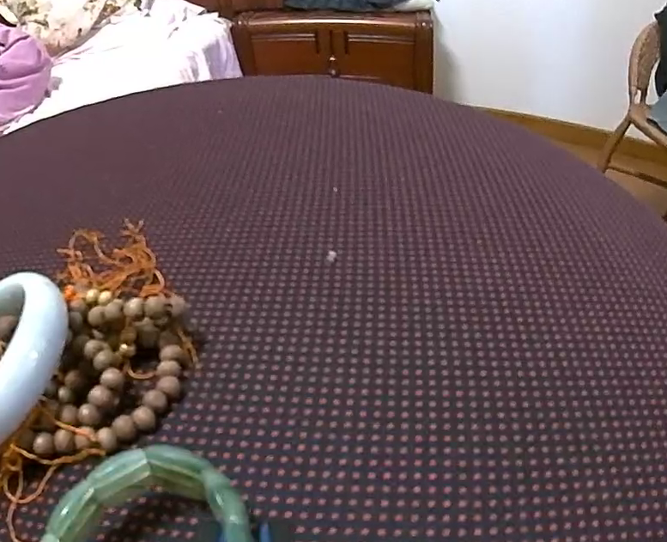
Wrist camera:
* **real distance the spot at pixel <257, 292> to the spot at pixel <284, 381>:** 1.8 inches
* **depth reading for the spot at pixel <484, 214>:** 9.7 inches
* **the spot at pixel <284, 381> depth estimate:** 6.6 inches
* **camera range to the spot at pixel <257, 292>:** 8.0 inches
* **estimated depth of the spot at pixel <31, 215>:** 10.4 inches
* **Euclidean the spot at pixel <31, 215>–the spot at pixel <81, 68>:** 41.6 inches
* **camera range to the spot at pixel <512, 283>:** 8.1 inches
